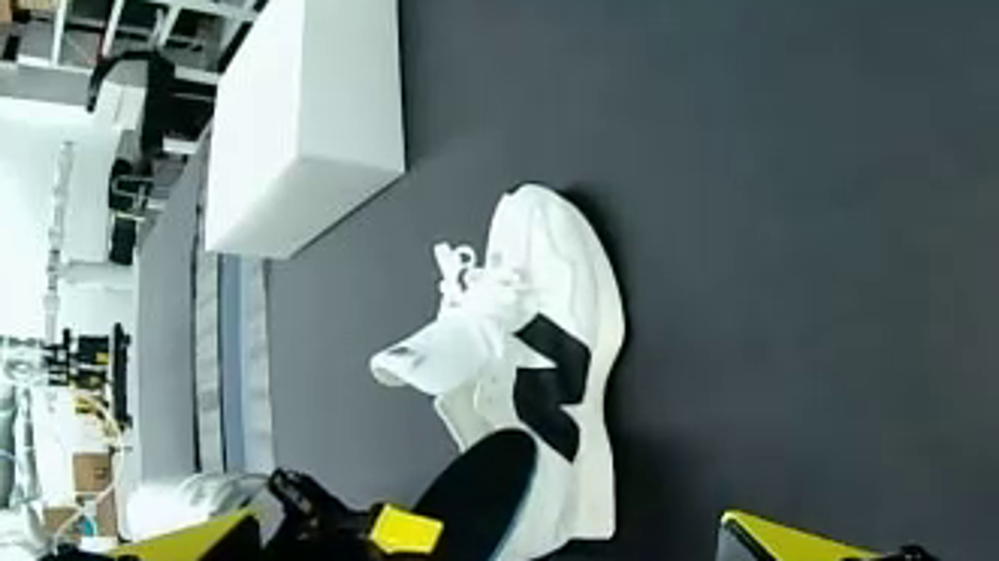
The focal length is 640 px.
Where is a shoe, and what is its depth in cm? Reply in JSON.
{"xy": [517, 351], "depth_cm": 44.4}
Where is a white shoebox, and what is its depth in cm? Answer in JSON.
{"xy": [309, 137], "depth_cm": 64.8}
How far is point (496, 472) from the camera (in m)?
0.39
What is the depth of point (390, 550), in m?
0.37
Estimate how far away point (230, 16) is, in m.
3.81
